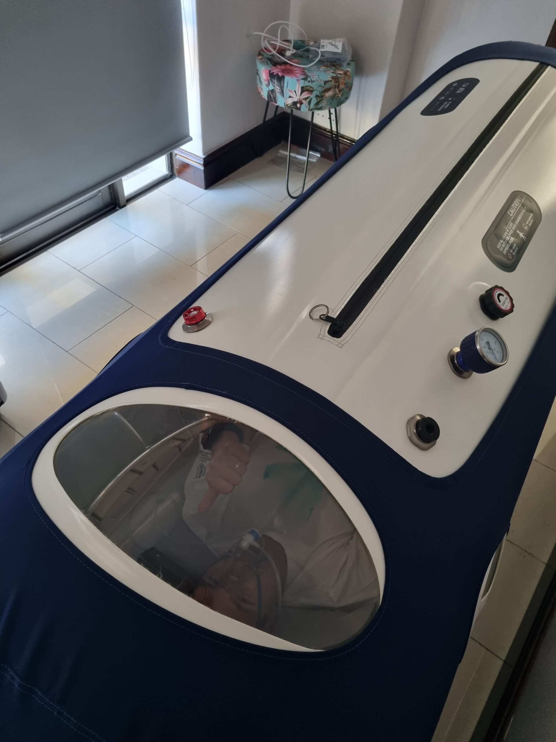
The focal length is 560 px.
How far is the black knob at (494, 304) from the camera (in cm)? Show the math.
Edges: (487, 289), (504, 316)
Physical size ≈ 5.6 cm
Apparent size = sqrt((504 - 487)^2 + (316 - 289)^2) = 32 px
Depth = focal length * physical size / apparent size = 560 * 5.6 / 32 = 98.0 cm
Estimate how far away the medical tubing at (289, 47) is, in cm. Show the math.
Edges: (259, 50), (320, 50)
Physical size ≈ 24.6 cm
Apparent size = 320 - 259 = 61 px
Depth = focal length * physical size / apparent size = 560 * 24.6 / 61 = 225.8 cm
